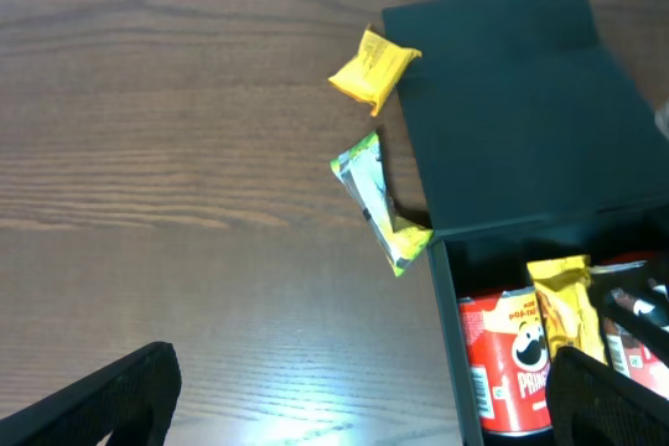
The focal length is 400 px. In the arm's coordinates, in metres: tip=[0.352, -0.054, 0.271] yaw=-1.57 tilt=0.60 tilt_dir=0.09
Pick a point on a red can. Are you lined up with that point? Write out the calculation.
Red can: at (501, 317)
Going straight down, the gripper lands at: (376, 302)
Offset right in the picture ≈ 0.093 m
Offset up in the picture ≈ -0.006 m
Picture right, in the arm's axes = (cos(yaw), sin(yaw)) = (cos(-1.57), sin(-1.57)) = (0.001, -1.000)
Picture up, in the arm's axes = (-sin(yaw), cos(yaw)) = (1.000, 0.001)
Move = offset right × picture right + offset up × picture up = 0.093 × (0.001, -1.000) + (-0.006) × (1.000, 0.001) = (-0.006, -0.093) m
New position = tip + move = (0.352, -0.054) + (-0.006, -0.093) = (0.346, -0.147) m
Distance to move = √((-0.006)² + (-0.093)²) = 0.093 m
Lined up (within 0.02 m)? 0.093 ≥ 0.02, so no
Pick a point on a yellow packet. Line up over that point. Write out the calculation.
Yellow packet: at (366, 79)
Going straight down, the gripper lands at: (376, 302)
Offset right in the picture ≈ -0.011 m
Offset up in the picture ≈ 0.204 m
Picture right, in the arm's axes = (cos(yaw), sin(yaw)) = (cos(-1.57), sin(-1.57)) = (0.001, -1.000)
Picture up, in the arm's axes = (-sin(yaw), cos(yaw)) = (1.000, 0.001)
Move = offset right × picture right + offset up × picture up = -0.011 × (0.001, -1.000) + 0.204 × (1.000, 0.001) = (0.204, 0.011) m
New position = tip + move = (0.352, -0.054) + (0.204, 0.011) = (0.556, -0.043) m
Distance to move = √(0.204² + 0.011²) = 0.204 m
Lined up before moving (within 0.02 m)? 0.204 ≥ 0.02, so no
